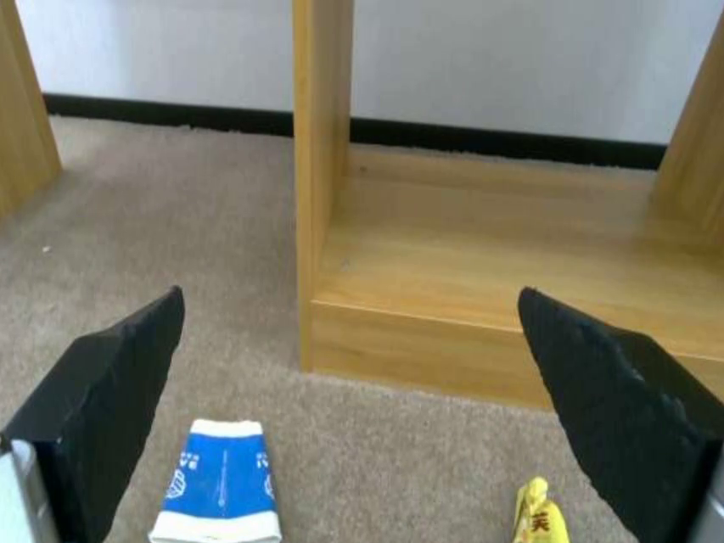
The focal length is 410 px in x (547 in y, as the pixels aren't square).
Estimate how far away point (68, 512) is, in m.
0.074
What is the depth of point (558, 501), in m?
0.442
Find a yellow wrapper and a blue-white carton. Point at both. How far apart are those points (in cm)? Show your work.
Yellow wrapper: pixel (540, 529), depth ≈ 39.6 cm
Blue-white carton: pixel (217, 491), depth ≈ 42.1 cm
Difference in the image plane ≈ 32.1 cm
Depth difference = 42.1 − 39.6 = 2.5 cm
Distance = √(difference in the image plane² + depth difference²) = √(32.1² + 2.5²) = 32.2 cm
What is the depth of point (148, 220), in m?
0.811
